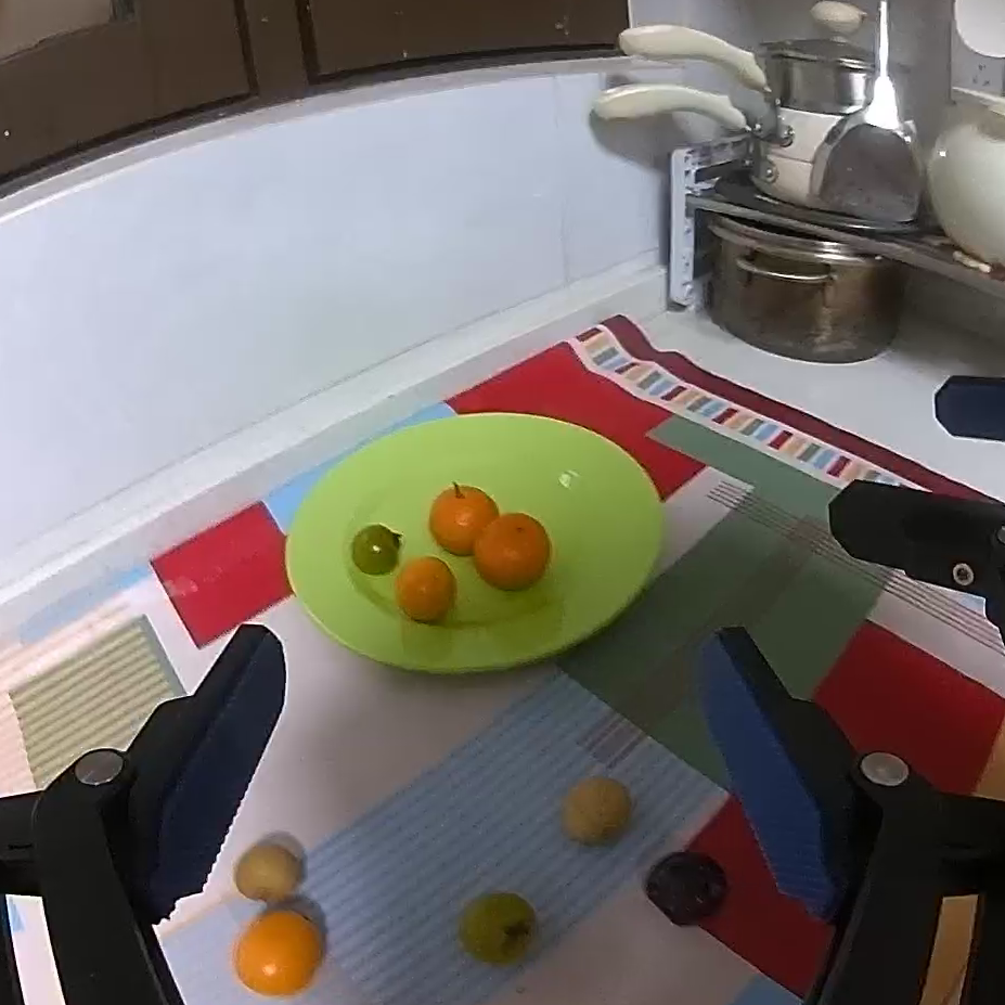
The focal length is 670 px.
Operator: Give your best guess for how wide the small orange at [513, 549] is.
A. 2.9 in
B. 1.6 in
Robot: B. 1.6 in
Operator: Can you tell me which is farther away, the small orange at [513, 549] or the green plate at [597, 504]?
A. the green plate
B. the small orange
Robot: A. the green plate
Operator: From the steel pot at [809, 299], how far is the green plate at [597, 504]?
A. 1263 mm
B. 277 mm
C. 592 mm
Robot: B. 277 mm
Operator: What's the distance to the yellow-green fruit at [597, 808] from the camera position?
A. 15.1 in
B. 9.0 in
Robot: B. 9.0 in
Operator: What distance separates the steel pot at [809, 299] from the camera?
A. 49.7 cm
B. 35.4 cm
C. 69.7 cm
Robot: A. 49.7 cm
